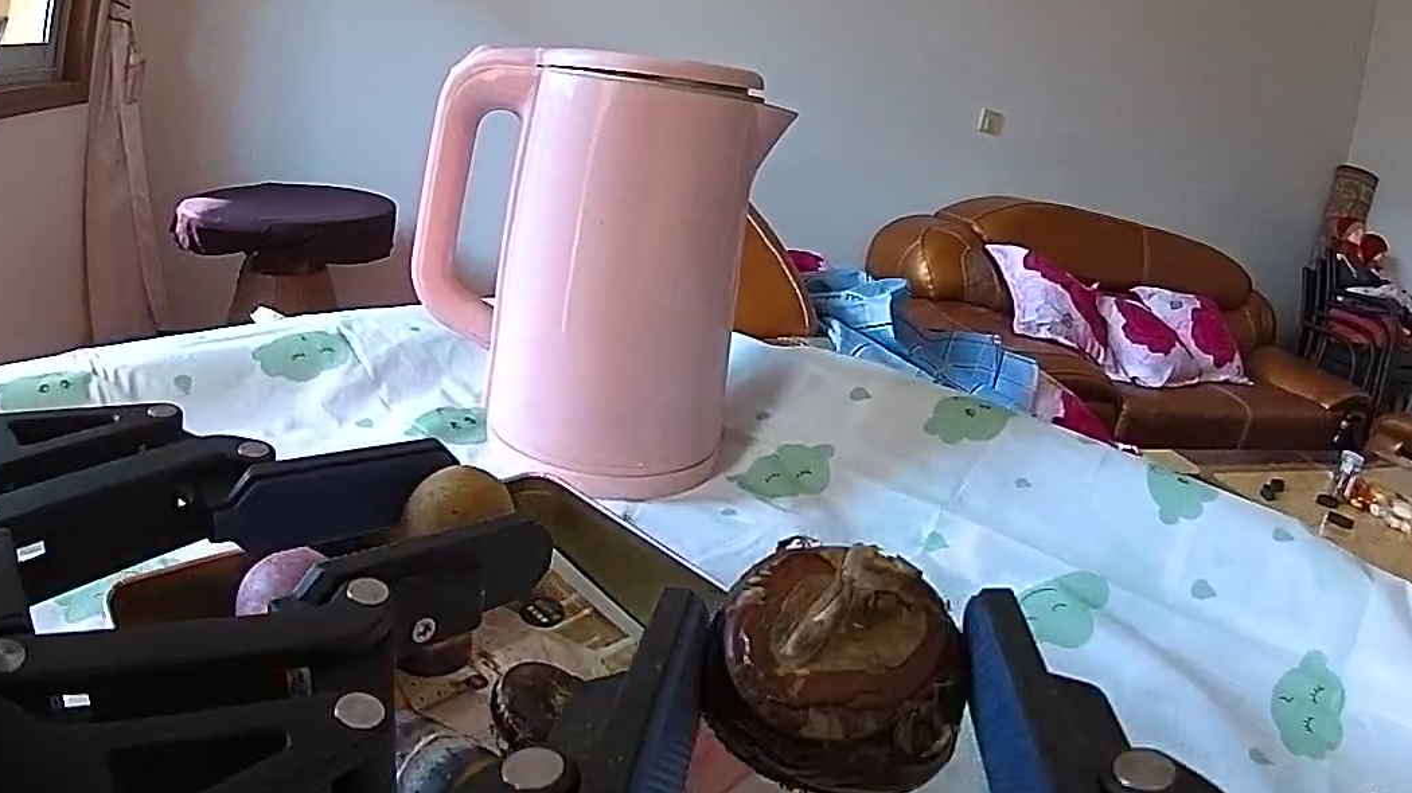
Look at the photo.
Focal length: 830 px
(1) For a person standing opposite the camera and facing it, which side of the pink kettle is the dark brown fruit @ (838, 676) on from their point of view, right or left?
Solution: left
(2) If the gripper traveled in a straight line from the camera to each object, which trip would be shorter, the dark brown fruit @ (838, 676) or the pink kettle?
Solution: the dark brown fruit
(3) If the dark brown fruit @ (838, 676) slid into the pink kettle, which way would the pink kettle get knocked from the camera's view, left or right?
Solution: left
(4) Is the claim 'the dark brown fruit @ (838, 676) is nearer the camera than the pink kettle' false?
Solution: no
